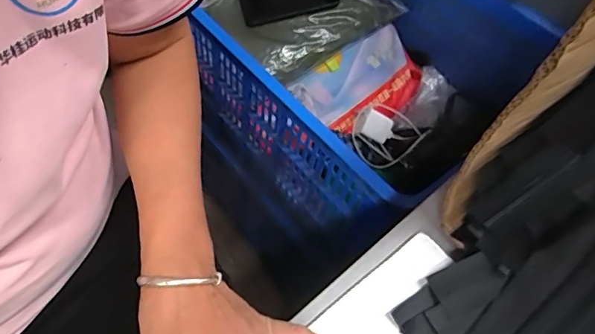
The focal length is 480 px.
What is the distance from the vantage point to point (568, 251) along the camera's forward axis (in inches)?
13.29

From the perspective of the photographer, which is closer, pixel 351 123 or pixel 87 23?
pixel 87 23

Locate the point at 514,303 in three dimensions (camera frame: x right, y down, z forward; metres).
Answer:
(0.142, 0.091, 0.351)

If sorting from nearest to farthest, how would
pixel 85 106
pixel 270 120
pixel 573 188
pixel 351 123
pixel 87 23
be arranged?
pixel 87 23, pixel 85 106, pixel 573 188, pixel 270 120, pixel 351 123

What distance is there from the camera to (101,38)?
0.273m

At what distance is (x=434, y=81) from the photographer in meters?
0.920

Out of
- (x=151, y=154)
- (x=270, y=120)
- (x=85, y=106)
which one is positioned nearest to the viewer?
(x=85, y=106)

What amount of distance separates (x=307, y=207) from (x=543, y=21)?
44.2 cm

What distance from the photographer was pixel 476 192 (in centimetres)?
36.5

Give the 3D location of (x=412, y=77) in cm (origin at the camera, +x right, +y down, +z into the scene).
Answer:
(20.6, -16.7, 91.6)

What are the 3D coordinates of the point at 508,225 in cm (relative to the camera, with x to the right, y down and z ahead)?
(14.3, 3.9, 35.7)

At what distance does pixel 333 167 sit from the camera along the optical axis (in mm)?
660

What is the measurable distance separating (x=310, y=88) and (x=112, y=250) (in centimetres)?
49.9

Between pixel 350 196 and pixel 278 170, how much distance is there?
0.580ft

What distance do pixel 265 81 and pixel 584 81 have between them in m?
0.398

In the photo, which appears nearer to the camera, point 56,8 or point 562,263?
point 56,8

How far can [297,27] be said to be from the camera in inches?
32.76

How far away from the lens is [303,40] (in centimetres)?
83.4

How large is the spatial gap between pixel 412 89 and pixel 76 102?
741 millimetres

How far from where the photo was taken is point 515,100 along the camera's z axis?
0.945ft

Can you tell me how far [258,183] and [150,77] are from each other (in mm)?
518

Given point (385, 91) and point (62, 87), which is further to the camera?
point (385, 91)

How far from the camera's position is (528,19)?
0.765 m
